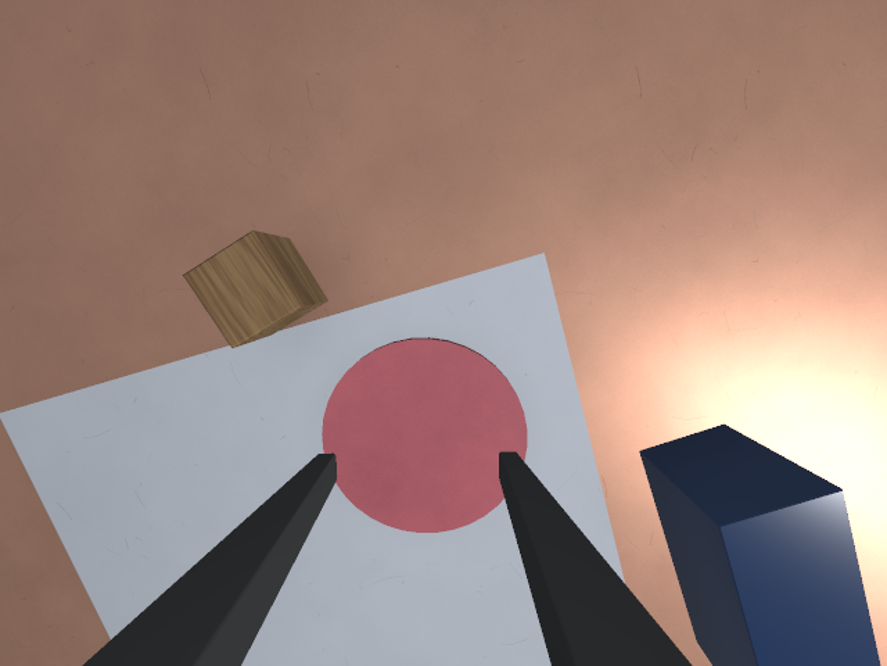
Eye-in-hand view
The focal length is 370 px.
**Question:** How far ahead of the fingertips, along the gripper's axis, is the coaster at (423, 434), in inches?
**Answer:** The coaster at (423, 434) is 1.1 inches ahead.

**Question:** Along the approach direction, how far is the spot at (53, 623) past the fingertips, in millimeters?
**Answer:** 40 millimeters ahead.

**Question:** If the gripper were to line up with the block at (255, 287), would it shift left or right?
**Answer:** Going by the photo, left.

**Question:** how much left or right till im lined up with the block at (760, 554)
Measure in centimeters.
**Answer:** Roughly 11.4 centimeters right.

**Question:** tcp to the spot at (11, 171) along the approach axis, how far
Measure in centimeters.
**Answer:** That'd be 3.5 centimeters.

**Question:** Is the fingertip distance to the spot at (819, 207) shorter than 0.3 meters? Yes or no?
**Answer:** yes

